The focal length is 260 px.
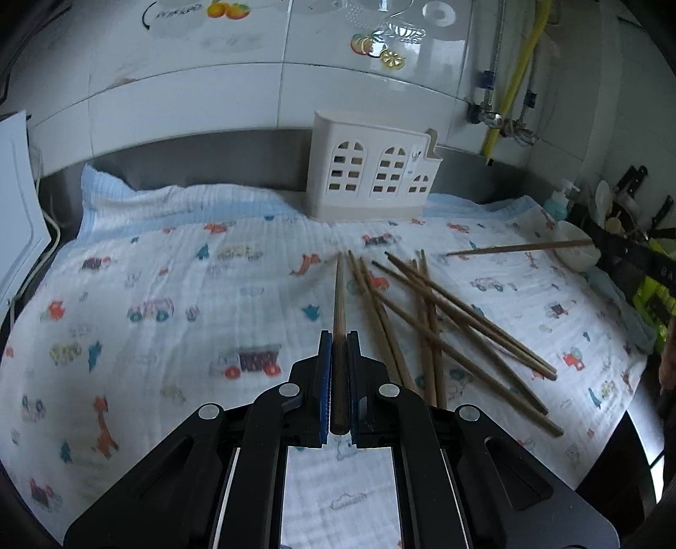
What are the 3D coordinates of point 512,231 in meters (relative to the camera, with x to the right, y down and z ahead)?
(0.352, -0.086, 0.446)

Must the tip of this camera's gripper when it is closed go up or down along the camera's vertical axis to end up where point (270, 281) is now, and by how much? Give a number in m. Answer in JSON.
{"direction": "up", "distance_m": 0.026}

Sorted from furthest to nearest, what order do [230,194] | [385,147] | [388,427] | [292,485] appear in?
[230,194] > [385,147] > [292,485] > [388,427]

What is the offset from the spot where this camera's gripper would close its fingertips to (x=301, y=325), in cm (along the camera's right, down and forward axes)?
(-3.2, 0.9, 8.2)

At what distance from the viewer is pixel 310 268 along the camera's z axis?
27.2 centimetres

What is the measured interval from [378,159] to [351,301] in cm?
18.7

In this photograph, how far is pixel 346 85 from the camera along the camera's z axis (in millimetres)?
335

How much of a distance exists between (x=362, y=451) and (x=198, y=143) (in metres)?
0.412

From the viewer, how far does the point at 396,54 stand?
1.021ft

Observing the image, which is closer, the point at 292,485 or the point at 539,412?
the point at 292,485

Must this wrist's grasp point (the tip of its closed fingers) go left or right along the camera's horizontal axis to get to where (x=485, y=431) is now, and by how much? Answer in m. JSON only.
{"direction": "right", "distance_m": 0.041}

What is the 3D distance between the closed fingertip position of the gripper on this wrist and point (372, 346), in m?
0.084

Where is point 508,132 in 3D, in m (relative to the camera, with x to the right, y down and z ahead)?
(0.389, -0.325, 0.446)

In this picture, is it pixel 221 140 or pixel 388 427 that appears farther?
pixel 221 140

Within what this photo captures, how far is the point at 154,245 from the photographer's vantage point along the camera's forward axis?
0.267 meters

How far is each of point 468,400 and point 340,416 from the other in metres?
0.146

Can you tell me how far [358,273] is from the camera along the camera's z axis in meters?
0.271

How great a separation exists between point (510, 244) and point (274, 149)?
0.428m

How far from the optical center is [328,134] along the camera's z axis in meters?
0.271

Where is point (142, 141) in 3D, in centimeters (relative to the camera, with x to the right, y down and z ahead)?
(-30.7, -20.4, 27.7)

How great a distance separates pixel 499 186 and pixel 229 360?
0.659m

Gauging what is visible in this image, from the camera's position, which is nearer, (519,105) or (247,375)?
(247,375)

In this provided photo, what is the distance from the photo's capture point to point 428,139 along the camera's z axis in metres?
0.304

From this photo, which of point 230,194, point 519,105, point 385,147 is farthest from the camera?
point 519,105

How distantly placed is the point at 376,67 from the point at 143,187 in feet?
1.373

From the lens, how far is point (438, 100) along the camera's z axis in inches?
15.22

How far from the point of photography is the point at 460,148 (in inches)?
18.44
